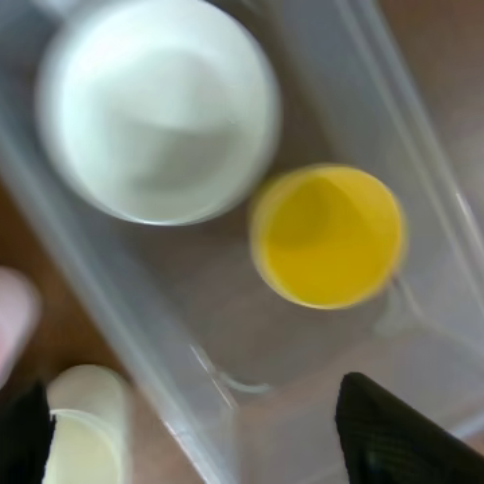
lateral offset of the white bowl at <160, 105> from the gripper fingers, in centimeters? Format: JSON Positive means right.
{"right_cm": -2.3}
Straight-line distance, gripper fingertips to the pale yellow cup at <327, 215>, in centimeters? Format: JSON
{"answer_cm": 14.5}
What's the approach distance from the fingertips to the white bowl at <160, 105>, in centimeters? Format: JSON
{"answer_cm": 20.3}
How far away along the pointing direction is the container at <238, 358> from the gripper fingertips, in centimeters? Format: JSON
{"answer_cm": 19.1}
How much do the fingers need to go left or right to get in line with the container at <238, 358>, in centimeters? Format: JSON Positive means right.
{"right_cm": 3.0}
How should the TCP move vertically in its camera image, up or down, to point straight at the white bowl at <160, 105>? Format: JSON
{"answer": "up"}
